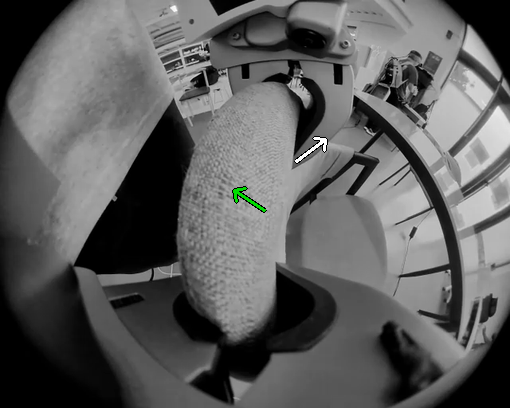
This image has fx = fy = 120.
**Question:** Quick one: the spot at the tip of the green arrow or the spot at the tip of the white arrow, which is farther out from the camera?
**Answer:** spot at the tip of the white arrow

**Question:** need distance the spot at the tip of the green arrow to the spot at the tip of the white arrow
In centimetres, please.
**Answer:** 9.2

